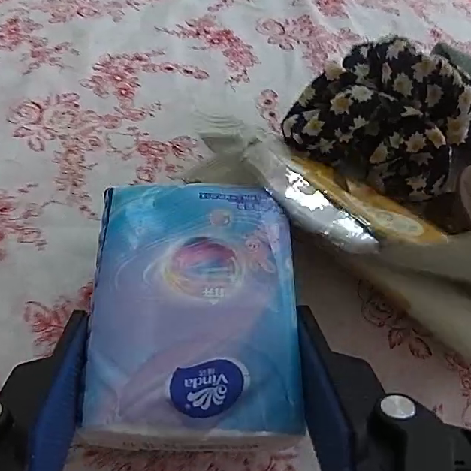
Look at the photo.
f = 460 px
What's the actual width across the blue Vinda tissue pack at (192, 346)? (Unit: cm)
5.0 centimeters

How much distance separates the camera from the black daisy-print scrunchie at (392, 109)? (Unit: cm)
15.7 centimeters

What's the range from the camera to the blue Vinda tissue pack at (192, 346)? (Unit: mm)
105 millimeters

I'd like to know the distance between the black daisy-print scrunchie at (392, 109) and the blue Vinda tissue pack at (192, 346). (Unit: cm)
11.3 centimeters

